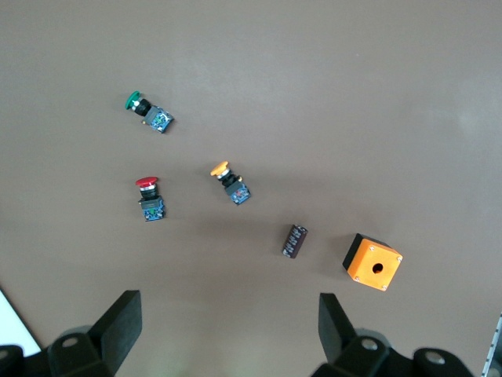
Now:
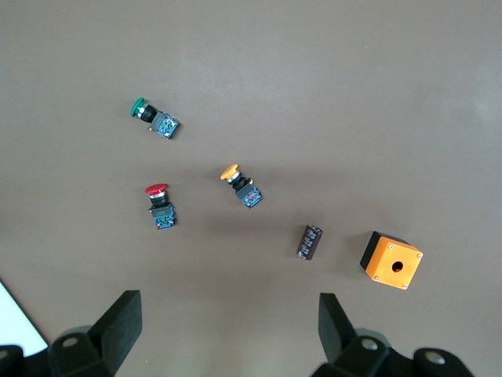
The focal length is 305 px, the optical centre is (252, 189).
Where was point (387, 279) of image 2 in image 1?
[367, 280]
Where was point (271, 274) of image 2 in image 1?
[255, 271]
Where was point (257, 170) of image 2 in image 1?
[247, 168]
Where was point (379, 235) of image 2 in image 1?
[361, 237]
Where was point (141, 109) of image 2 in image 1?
[136, 102]
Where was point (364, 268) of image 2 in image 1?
[346, 268]
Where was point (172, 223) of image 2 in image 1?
[161, 216]
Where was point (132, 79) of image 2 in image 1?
[128, 73]
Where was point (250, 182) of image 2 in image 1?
[239, 180]
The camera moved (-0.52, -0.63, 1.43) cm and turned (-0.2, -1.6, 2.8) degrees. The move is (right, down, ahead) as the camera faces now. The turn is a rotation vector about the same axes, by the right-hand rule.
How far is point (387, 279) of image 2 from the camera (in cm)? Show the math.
Match in image 1: (367, 280)
Lens distortion: small
Without the rotation = (367, 280) rotated by (0.2, 1.6, -2.8) degrees = (381, 274)
Disparity in x = 381 − 387 = -6 px, too small to triangulate
Depth by eye ≈ 55.5 cm
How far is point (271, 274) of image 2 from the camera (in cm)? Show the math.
Match in image 1: (255, 271)
Lens distortion: small
Without the rotation = (255, 271) rotated by (0.2, 1.6, -2.8) degrees = (267, 269)
Disparity in y = 269 − 274 = -5 px, too small to triangulate
Depth by eye ≈ 61.2 cm
